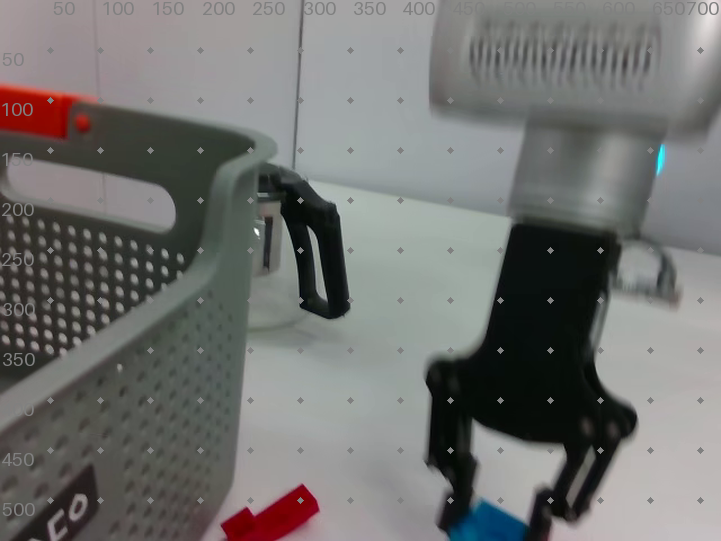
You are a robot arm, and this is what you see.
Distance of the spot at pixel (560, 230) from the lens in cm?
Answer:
28.1 centimeters
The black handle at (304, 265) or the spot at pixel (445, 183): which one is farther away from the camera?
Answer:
The spot at pixel (445, 183)
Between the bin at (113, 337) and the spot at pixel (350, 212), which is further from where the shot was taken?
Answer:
The spot at pixel (350, 212)
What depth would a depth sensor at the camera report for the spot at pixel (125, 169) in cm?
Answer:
36.2 centimeters
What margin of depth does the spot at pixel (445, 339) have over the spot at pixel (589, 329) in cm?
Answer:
27.8 centimeters
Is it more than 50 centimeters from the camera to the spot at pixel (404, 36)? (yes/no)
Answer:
Yes
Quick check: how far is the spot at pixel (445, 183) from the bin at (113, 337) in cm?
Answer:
72.3 centimeters
